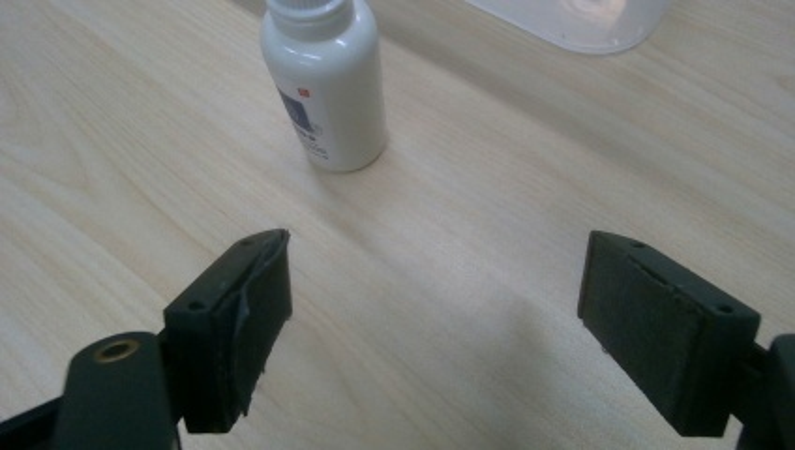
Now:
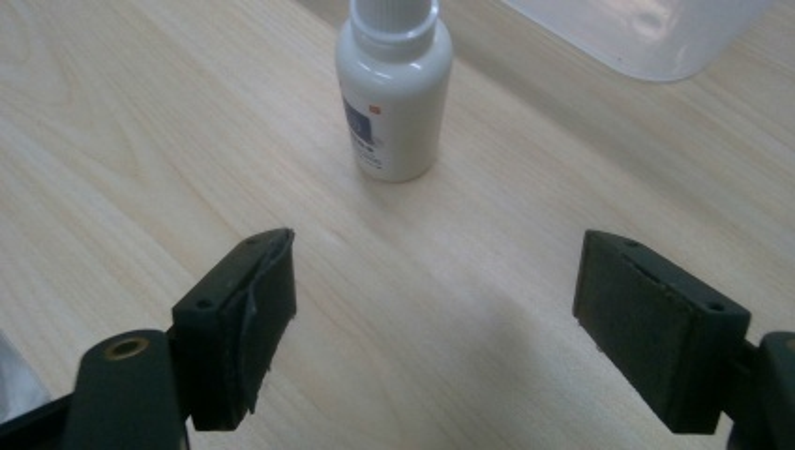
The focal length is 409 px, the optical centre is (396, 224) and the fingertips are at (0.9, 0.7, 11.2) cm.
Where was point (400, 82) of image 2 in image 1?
[328, 62]
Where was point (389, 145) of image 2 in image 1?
[328, 131]
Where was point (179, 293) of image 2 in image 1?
[132, 301]
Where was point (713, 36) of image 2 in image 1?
[651, 6]
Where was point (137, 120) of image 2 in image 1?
[87, 134]
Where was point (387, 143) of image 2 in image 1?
[326, 129]
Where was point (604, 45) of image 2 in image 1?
[546, 23]
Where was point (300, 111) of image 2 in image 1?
[251, 111]
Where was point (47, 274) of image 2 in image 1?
out of view
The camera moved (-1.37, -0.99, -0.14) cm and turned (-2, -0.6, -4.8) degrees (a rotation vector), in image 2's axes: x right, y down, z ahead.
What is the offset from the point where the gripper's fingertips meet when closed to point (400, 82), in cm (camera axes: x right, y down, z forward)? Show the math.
In image 1: (328, 62)
Lens distortion: small
Corrected for the turn = (328, 62) rotated by (2, 0.6, 4.8) degrees = (346, 40)
Disparity in x = 346 − 400 = -54 px
Pixels from centre = 346 − 396 = -50 px
Depth = (focal length × move right − pixels from centre × move ahead) ÷ disparity = (409 × (-1.37) − (-50) × (-0.14)) ÷ (-54) = (-560.33 − 7) ÷ (-54) = -567.33 ÷ (-54) = 10.5 cm
Right of the camera = (x − centre x) × depth ÷ focal length = (400 − 396) × 10.5 ÷ 409 = 0.1 cm
Down from the camera = (y − centre y) × depth ÷ focal length = (82 − 224) × 10.5 ÷ 409 = -3.6 cm
From the fingertips = (right, down, depth) − fingertips = (0.1, -3.6, 10.5) − (0.9, 0.7, 11.2) = (-0.8, -4.3, -0.7) cm
Between the fingers? no
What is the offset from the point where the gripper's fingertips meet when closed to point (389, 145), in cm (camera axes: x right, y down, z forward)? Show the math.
In image 1: (328, 131)
Lens distortion: small
Corrected for the turn = (328, 131) rotated by (2, 0.6, 4.8) degrees = (340, 111)
Disparity in x = 340 − 389 = -49 px
Pixels from centre = 340 − 396 = -56 px
Depth = (focal length × move right − pixels from centre × move ahead) ÷ disparity = (409 × (-1.37) − (-56) × (-0.14)) ÷ (-49) = (-560.33 − 7.84) ÷ (-49) = -568.17 ÷ (-49) = 11.6 cm
Right of the camera = (x − centre x) × depth ÷ focal length = (389 − 396) × 11.6 ÷ 409 = -0.2 cm
Down from the camera = (y − centre y) × depth ÷ focal length = (145 − 224) × 11.6 ÷ 409 = -2.2 cm
From the fingertips = (right, down, depth) − fingertips = (-0.2, -2.2, 11.6) − (0.9, 0.7, 11.2) = (-1.1, -2.9, 0.4) cm
Between the fingers? no
